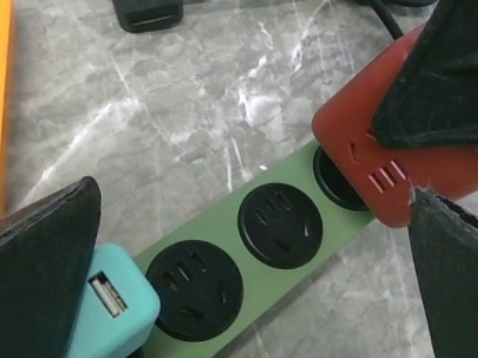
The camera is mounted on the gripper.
Quick check: is the gripper on the right side of the red plug at (384, 175)?
No
Picture-wise, is the teal plug at (117, 314) up or down from the red plug at (384, 175)?
Down
To put the teal plug at (117, 314) where the red plug at (384, 175) is, should it go right or left in the photo?
Right
